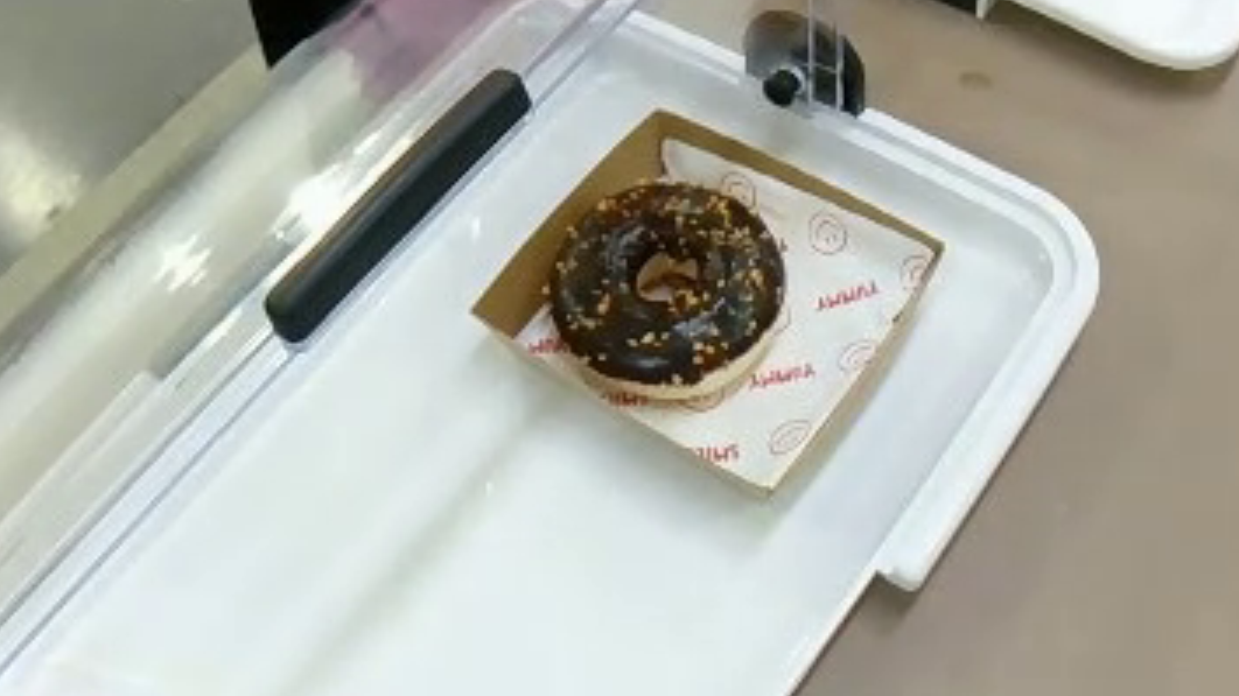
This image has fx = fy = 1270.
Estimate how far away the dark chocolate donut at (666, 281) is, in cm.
51.0
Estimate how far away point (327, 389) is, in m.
0.527
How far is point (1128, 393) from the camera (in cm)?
46.4
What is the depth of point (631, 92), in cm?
57.1
